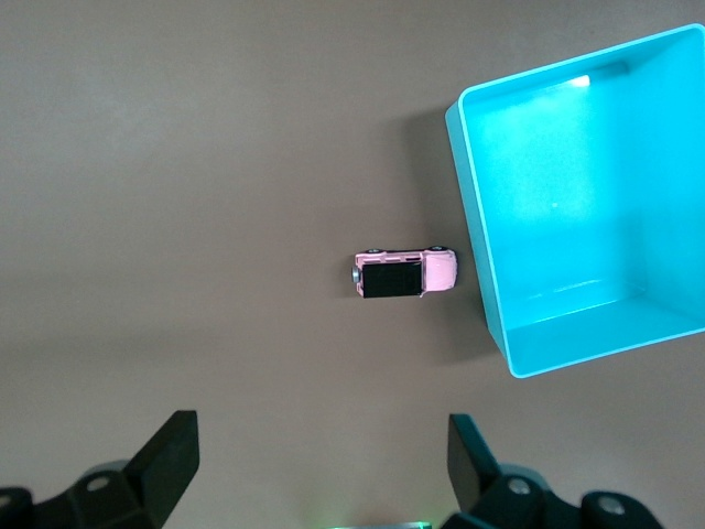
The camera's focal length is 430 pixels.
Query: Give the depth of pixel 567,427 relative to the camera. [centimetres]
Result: Somewhere near 62.1 centimetres.
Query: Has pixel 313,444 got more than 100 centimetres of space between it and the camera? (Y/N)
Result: N.
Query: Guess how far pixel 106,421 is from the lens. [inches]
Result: I'd estimate 23.4 inches.
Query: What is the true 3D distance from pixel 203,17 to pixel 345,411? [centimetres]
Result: I get 52.5 centimetres.
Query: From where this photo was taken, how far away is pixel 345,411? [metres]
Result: Looks like 0.602 metres.
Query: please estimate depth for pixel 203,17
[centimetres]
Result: Roughly 47.3 centimetres from the viewpoint.
